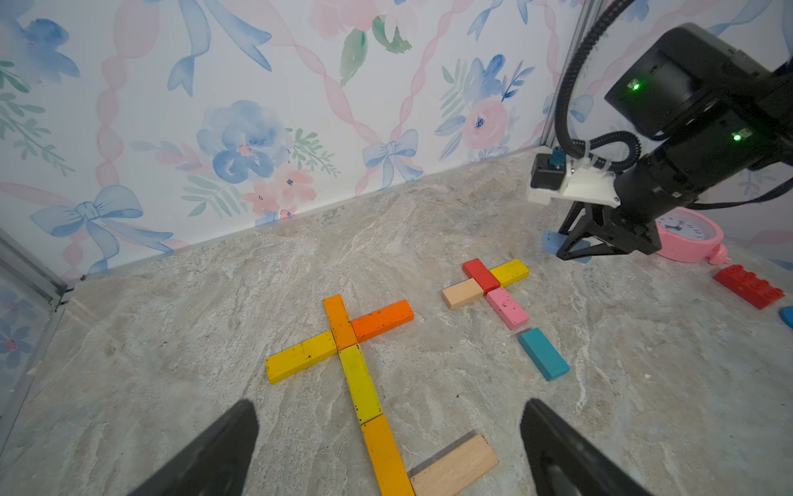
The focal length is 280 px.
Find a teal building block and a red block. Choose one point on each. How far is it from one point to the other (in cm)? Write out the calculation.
Teal building block: at (535, 343), depth ≈ 36.9 cm
Red block: at (475, 269), depth ≈ 46.3 cm
Difference across the image ≈ 10.0 cm
Depth difference = 46.3 - 36.9 = 9.4 cm
Total distance = sqrt(difference across the image^2 + depth difference^2) = sqrt(10.0^2 + 9.4^2) = 13.7 cm
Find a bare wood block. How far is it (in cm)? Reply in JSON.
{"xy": [472, 460], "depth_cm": 28.3}
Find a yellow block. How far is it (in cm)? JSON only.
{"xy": [304, 355], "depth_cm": 36.5}
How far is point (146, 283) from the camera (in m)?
0.481
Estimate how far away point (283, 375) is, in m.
0.352
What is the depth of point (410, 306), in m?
0.432
